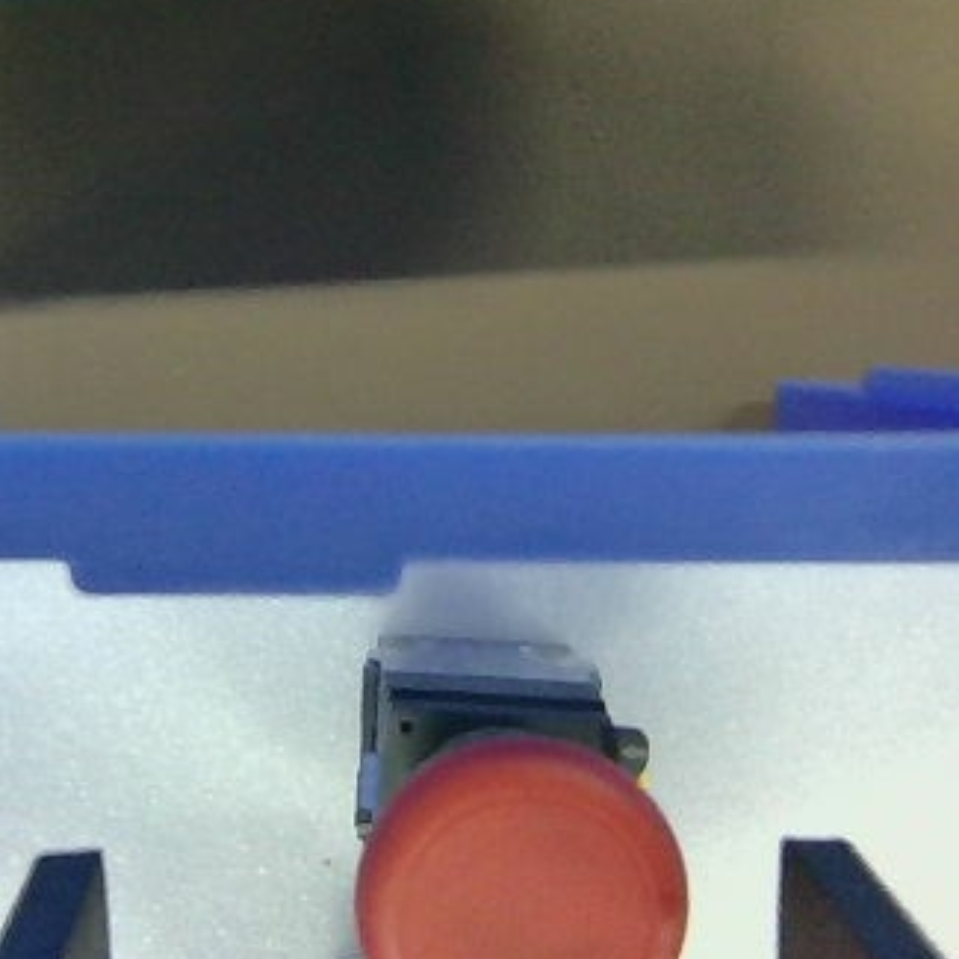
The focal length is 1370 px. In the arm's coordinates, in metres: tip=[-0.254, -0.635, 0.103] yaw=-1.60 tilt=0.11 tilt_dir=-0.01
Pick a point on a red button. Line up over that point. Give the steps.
Red button: at (523, 898)
Spot straight below the gripper: (429, 853)
Gap right in the image ≈ 0.012 m
Gap up in the image ≈ -0.006 m
Image right, in the arm's axes = (cos(yaw), sin(yaw)) = (cos(-1.60), sin(-1.60)) = (-0.029, -1.000)
Image up, in the arm's axes = (-sin(yaw), cos(yaw)) = (1.000, -0.029)
Move = gap right × image right + gap up × image up = 0.012 × (-0.029, -1.000) + (-0.006) × (1.000, -0.029) = (-0.006, -0.012) m
Goal = tip + move = (-0.254, -0.635) + (-0.006, -0.012) = (-0.260, -0.647) m
Length of the move = √((-0.006)² + (-0.012)²) = 0.013 m
Lined up before moving (within 0.02 m)? 0.013 < 0.02, so yes
